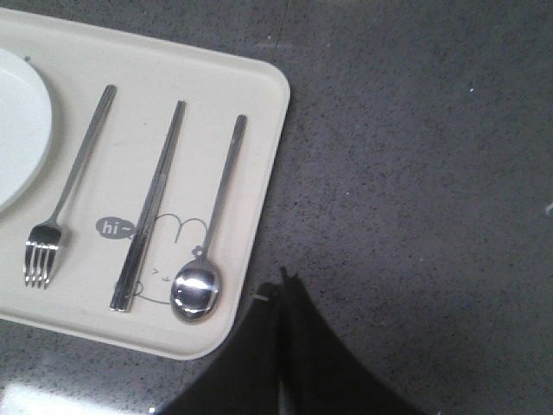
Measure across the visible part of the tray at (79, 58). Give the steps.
Physical size: about 26.9 cm
Edges: (84, 337), (148, 38)
Size in the image = sqrt((148 - 84)^2 + (337 - 38)^2) = 306 px
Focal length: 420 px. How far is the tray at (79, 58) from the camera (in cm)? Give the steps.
Distance = focal length * physical size / size in the image = 420 * 26.9 / 306 = 36.9 cm
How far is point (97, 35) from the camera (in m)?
0.408
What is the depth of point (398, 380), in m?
0.314
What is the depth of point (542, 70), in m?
0.425
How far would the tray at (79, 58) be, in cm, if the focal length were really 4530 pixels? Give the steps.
Distance = focal length * physical size / size in the image = 4530 * 26.9 / 306 = 398.2 cm
